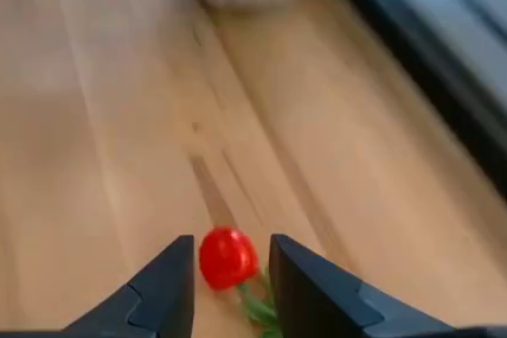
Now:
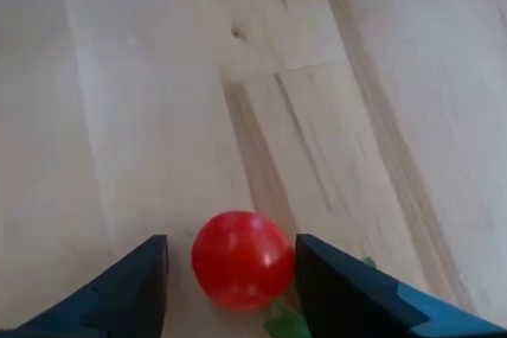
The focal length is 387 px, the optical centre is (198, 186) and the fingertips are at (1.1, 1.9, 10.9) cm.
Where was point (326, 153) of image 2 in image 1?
[258, 195]
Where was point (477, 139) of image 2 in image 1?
[355, 180]
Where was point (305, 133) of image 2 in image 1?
[244, 185]
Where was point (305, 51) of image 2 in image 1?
[238, 135]
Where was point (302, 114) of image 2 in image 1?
[241, 172]
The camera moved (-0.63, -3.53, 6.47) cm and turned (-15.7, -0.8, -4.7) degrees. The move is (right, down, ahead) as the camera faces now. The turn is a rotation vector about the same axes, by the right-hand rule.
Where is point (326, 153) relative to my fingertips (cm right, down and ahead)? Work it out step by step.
In image 1: (258, 195)
Lens distortion: small
Without the rotation = (258, 195) rotated by (15.7, 0.8, 4.7) degrees = (269, 92)
Disparity in y = 92 - 153 = -61 px
Pixels from centre = 92 - 186 = -94 px
Depth = (focal length * move down - pixels from centre * move ahead) / disparity = (387 * (-3.53) - (-94) * 6.47) / (-61) = (-1366.11 - (-608.18)) / (-61) = -757.93 / (-61) = 12.4 cm
Right of the camera = (x - centre x) * depth / focal length = (326 - 198) * 12.4 / 387 = 4.1 cm
Down from the camera = (y - centre y) * depth / focal length = (153 - 186) * 12.4 / 387 = -1.1 cm
From the fingertips = (right, down, depth) - fingertips = (4.1, -1.1, 12.4) - (1.1, 1.9, 10.9) = (3.0, -3.0, 1.5) cm
Between the fingers? no
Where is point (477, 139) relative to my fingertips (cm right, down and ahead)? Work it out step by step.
In image 1: (355, 180)
Lens distortion: small
Without the rotation = (355, 180) rotated by (15.7, 0.8, 4.7) degrees = (372, 85)
Disparity in x = 372 - 477 = -105 px
Pixels from centre = 372 - 198 = 174 px
Depth = (focal length * move right - pixels from centre * move ahead) / disparity = (387 * (-0.63) - 174 * 6.47) / (-105) = (-243.81 - 1125.78) / (-105) = -1369.59 / (-105) = 13.0 cm
Right of the camera = (x - centre x) * depth / focal length = (477 - 198) * 13.0 / 387 = 9.4 cm
Down from the camera = (y - centre y) * depth / focal length = (139 - 186) * 13.0 / 387 = -1.6 cm
From the fingertips = (right, down, depth) - fingertips = (9.4, -1.6, 13.0) - (1.1, 1.9, 10.9) = (8.3, -3.5, 2.1) cm
Between the fingers? no
